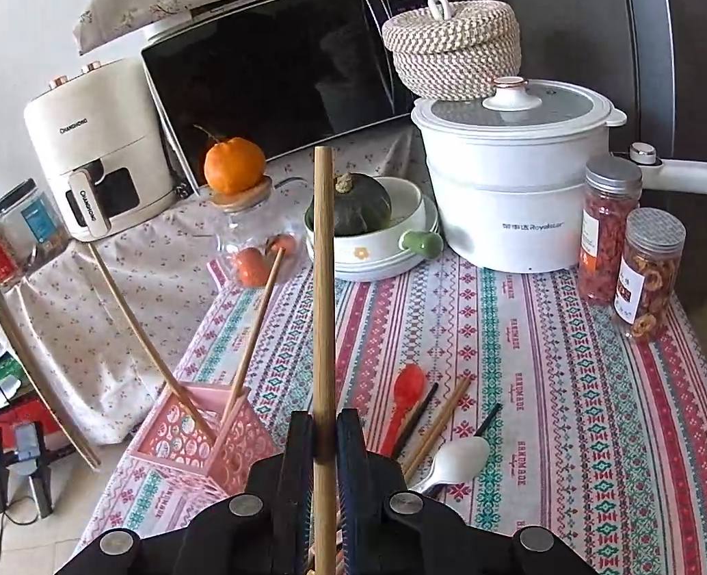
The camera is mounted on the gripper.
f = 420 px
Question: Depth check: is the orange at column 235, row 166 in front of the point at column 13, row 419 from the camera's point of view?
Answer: yes

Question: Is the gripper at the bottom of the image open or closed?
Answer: Closed around a thin stick

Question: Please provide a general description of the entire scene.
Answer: A table covered with a patterned cloth holds a white cooking pot, jars with metal lids, a bowl containing a squash, spoons and several thin sticks, some of which stand in a perforated basket. A dark screen and a white appliance are visible behind the table. In the foreground, a black gripper holds an upright wooden stick.

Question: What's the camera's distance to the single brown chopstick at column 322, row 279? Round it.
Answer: about 14 cm

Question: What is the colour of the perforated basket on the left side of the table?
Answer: The perforated basket is pink.

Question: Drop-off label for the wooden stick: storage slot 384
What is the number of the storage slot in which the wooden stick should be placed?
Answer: Storage slot 384

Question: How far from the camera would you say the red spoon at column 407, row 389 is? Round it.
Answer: about 37 cm

